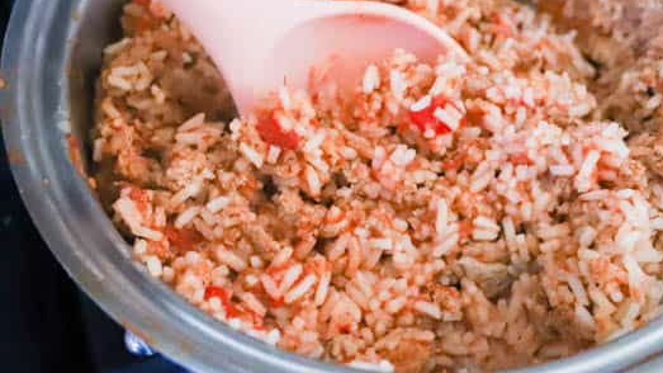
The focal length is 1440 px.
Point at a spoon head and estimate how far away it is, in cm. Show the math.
Pixel: (341, 51)
Opposite edges: (230, 84), (443, 31)
Size in pixels = √((443 - 230)² + (84 - 31)²) = 219 px
Physical size ≈ 7.0 cm
Distance = focal length · physical size / size in pixels = 1440 · 7.0 / 219 = 46.0 cm
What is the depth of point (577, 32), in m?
0.51
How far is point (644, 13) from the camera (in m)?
0.50
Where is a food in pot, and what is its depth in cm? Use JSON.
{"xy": [439, 149], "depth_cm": 45.2}
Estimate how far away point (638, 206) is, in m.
0.43
